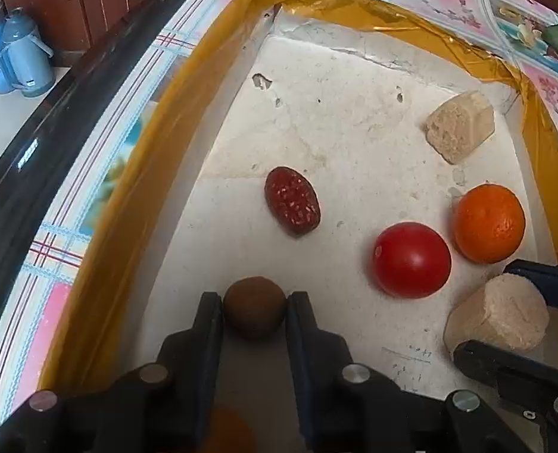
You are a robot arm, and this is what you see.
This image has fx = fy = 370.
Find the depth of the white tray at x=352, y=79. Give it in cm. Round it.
20 centimeters
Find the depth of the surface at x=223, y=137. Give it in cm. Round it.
17 centimeters
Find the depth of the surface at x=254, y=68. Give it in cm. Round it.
19 centimeters
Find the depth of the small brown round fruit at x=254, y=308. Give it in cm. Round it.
11 centimeters
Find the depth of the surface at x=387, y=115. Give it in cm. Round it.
19 centimeters
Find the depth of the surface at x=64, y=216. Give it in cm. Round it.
14 centimeters
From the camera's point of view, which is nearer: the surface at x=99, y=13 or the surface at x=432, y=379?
the surface at x=432, y=379
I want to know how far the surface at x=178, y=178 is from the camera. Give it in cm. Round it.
13 centimeters
